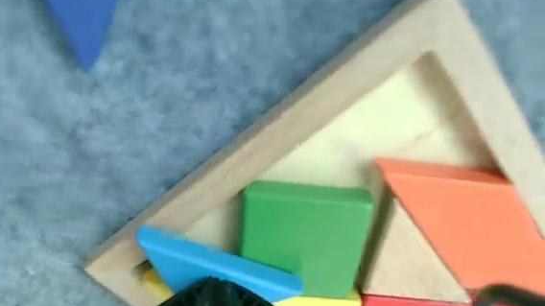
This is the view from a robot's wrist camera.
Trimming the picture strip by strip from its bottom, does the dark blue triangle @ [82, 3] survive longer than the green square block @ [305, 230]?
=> Yes.
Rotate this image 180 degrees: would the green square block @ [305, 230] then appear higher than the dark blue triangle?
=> Yes.
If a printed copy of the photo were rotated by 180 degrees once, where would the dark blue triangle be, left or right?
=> Right.
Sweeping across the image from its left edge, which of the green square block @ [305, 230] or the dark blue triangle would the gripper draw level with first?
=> The dark blue triangle.
